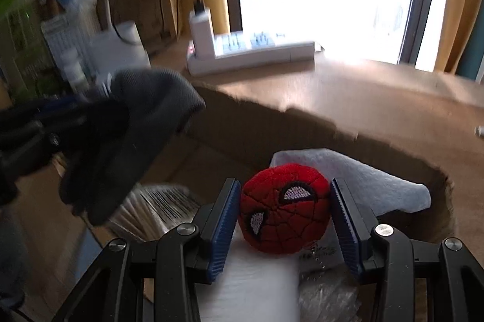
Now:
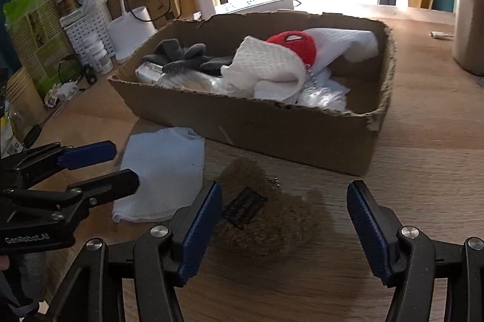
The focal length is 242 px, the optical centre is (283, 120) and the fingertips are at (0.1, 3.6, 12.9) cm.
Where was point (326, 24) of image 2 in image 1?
[360, 154]
